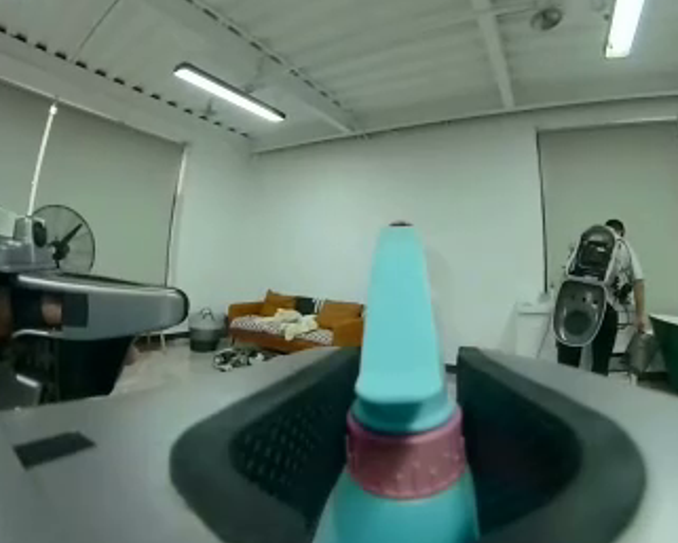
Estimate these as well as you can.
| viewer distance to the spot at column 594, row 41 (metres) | 1.49 |
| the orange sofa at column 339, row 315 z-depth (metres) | 3.51 |
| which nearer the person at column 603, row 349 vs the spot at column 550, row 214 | person at column 603, row 349 |
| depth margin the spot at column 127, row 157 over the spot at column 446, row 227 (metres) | 0.50 |
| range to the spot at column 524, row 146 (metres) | 2.63 |
